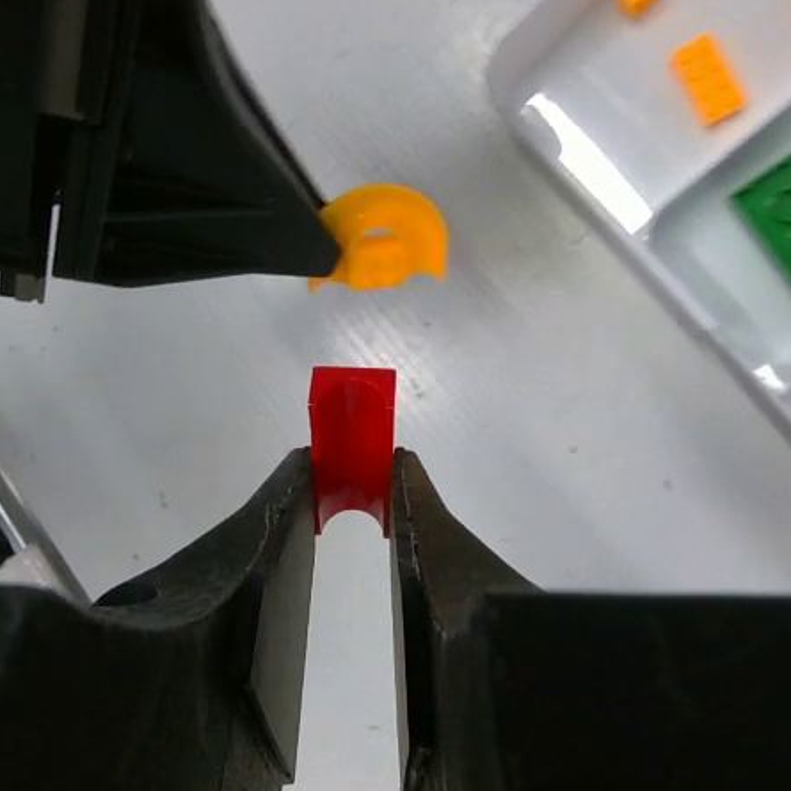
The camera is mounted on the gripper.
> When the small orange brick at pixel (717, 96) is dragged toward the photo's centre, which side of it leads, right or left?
left
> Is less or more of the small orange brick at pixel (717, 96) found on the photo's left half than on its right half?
less
